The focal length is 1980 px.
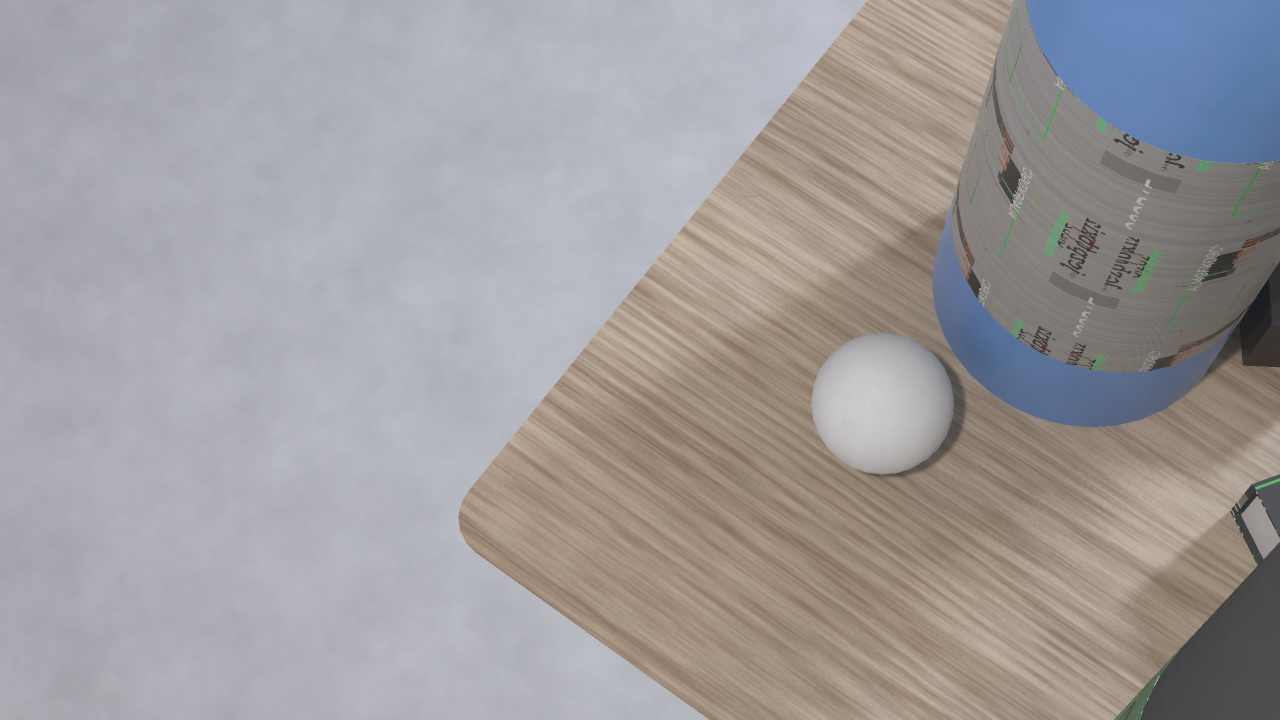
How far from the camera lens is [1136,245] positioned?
1.552 ft

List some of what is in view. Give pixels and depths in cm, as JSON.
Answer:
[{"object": "ball", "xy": [882, 403], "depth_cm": 53.6}]

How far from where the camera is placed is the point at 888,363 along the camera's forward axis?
1.770ft

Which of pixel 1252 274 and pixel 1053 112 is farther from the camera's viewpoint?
pixel 1252 274

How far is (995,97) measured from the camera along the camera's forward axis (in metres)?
0.488

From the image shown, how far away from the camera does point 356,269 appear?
1574mm

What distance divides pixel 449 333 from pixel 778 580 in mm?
1016

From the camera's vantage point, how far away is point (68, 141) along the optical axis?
5.318 ft

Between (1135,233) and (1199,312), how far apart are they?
50mm

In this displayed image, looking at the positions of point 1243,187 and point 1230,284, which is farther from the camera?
point 1230,284

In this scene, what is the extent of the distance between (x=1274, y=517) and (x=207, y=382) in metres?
1.118

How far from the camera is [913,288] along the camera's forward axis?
1.945 ft

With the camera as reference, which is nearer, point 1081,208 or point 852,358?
point 1081,208

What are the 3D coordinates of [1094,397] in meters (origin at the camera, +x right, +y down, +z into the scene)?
(0.128, 0.011, 0.555)

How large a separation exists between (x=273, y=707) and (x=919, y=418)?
985 mm

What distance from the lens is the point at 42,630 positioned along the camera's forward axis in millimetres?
1454

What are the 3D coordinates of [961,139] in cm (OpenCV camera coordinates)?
(10.0, -6.8, 61.3)

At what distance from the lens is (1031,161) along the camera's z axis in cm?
47.5
